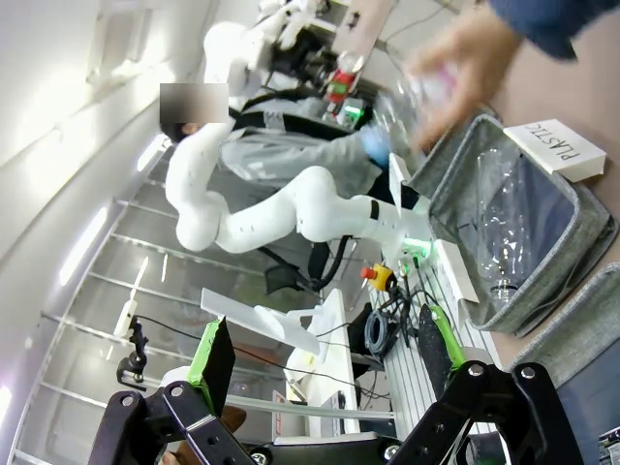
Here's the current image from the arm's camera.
Operator: Which object lies further away from the lens, point column 596, row 240 or point column 25, row 125?
Robot: Point column 25, row 125.
Operator: Who's closer to the camera, point column 78, row 252 or point column 547, row 89?
Robot: Point column 547, row 89.
Operator: Of point column 104, row 314 and point column 321, row 232, which has the smaller depth?
Robot: Point column 321, row 232.
